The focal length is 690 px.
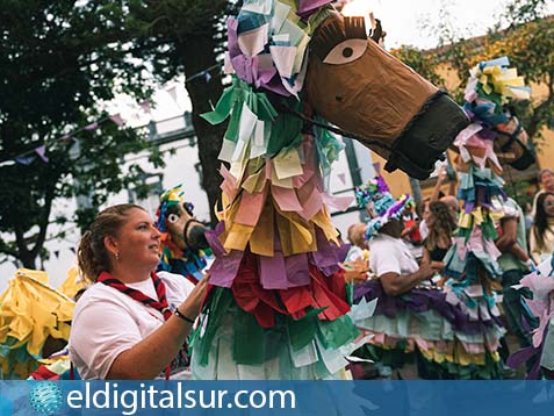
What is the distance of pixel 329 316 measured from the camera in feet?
6.98

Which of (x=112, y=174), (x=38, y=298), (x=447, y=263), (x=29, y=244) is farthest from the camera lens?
(x=29, y=244)

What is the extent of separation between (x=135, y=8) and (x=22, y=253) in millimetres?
6407

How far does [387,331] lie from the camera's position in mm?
5101

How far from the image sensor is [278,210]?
2.10 meters

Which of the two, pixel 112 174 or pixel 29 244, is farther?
pixel 29 244

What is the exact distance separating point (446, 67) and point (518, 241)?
12.1 metres

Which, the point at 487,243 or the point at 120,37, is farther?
the point at 120,37

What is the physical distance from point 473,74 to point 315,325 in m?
2.98

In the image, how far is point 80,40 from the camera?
809 centimetres

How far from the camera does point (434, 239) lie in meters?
5.88

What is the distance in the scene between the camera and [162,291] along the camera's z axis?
8.26 feet

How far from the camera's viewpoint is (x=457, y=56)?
52.4 feet

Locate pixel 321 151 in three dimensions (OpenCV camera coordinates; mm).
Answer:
(142, -181, 2201)

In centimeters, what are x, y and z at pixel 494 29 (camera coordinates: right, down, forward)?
(517, -425, 1619)

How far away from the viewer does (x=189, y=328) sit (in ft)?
6.59

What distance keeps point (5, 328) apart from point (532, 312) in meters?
2.91

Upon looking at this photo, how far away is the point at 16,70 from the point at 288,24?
7499mm

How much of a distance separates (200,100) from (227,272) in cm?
500

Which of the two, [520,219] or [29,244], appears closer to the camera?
[520,219]

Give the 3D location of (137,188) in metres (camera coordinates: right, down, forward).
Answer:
(-2.97, -0.41, 14.81)

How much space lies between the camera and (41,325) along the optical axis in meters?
3.97

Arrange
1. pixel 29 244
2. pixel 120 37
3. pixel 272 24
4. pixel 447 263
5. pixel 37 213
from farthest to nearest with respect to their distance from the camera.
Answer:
pixel 29 244
pixel 37 213
pixel 120 37
pixel 447 263
pixel 272 24
